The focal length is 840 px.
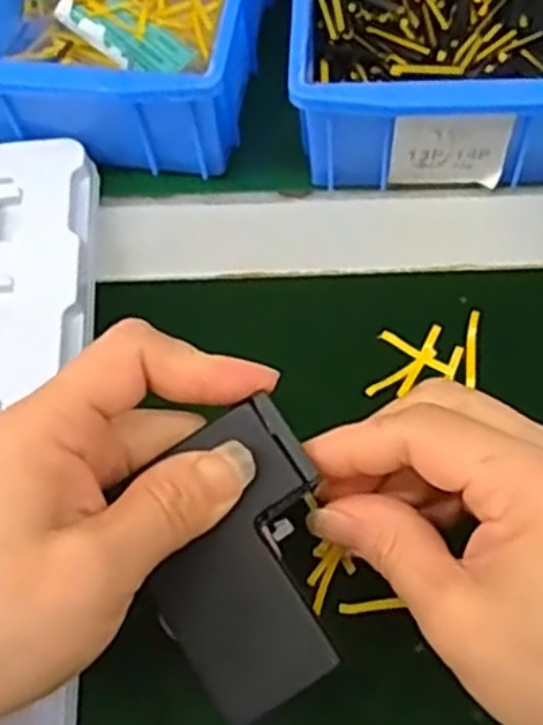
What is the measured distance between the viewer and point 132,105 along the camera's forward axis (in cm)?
34.4

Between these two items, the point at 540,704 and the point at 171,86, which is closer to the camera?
the point at 540,704

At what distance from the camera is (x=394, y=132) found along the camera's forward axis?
341 mm

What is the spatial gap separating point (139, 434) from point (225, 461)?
1.11 inches

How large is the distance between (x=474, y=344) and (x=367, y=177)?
0.301 ft

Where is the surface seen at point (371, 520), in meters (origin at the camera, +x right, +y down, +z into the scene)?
(0.029, 0.046, 0.240)

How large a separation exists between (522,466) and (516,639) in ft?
0.138

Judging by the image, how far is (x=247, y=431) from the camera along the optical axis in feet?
0.793

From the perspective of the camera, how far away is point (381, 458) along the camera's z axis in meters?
0.231

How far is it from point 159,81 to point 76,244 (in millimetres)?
73

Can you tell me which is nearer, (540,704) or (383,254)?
(540,704)

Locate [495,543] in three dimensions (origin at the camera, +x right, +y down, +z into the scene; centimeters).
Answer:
(5.7, 4.6, 20.8)

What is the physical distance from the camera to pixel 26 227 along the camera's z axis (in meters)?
0.355

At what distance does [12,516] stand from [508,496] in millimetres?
122

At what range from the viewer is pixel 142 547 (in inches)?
8.52

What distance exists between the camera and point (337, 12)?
1.330ft

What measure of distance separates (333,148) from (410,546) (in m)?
0.184

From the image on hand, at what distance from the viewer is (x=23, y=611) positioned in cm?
20.2

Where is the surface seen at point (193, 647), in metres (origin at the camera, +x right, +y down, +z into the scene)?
(-0.022, 0.082, 0.243)

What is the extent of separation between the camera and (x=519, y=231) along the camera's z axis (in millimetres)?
354
